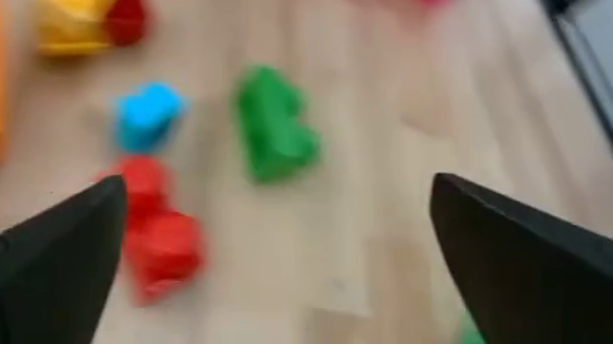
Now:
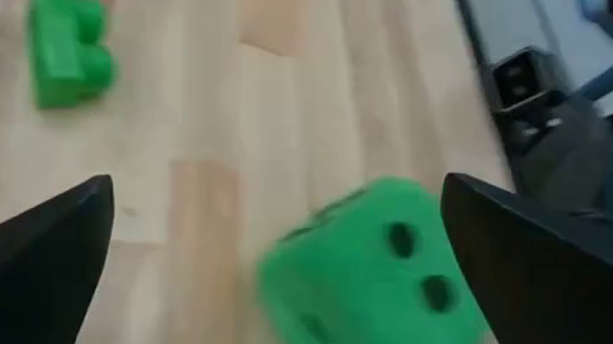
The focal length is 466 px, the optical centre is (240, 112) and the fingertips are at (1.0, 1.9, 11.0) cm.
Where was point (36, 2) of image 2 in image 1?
[252, 86]
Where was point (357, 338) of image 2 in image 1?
out of view
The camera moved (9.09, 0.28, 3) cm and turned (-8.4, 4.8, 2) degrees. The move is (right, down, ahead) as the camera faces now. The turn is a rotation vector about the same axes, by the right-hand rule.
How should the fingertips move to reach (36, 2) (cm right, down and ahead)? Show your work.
In image 1: (252, 86)
Lens distortion: small
Without the rotation = (252, 86) rotated by (8.4, -4.8, -2) degrees = (211, 17)
Parallax in x = 211 − 36 = 175 px
Pixels from centre = 211 − 240 = -29 px
Depth = (focal length × move right − pixels from centre × move ahead) ÷ parallax = (466 × 9.09 − (-29) × 3) ÷ 175 = (4235.94 − (-87)) ÷ 175 = 4322.94 ÷ 175 = 24.7 cm
Right of the camera = (x − centre x) × depth ÷ focal length = (36 − 240) × 24.7 ÷ 466 = -10.8 cm
Down from the camera = (y − centre y) × depth ÷ focal length = (2 − 112) × 24.7 ÷ 466 = -5.8 cm
Offset = (right, down, depth) − fingertips = (-10.8, -5.8, 24.7) − (1.0, 1.9, 11.0) = (-11.8, -7.7, 13.7) cm
If I closed now, would that point be between the fingertips? no
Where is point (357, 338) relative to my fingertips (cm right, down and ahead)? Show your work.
In image 1: out of view, so can't triangulate
Depth by eye ≈ 19.0 cm
Right of the camera = (x − centre x) × depth ÷ focal length = (357 − 240) × 19.0 ÷ 466 = 4.8 cm
Down from the camera = (y − centre y) × depth ÷ focal length = (338 − 112) × 19.0 ÷ 466 = 9.2 cm
Offset = (right, down, depth) − fingertips = (4.8, 9.2, 19.0) − (1.0, 1.9, 11.0) = (3.8, 7.3, 8.0) cm
If I closed now, would that point be between the fingertips? no
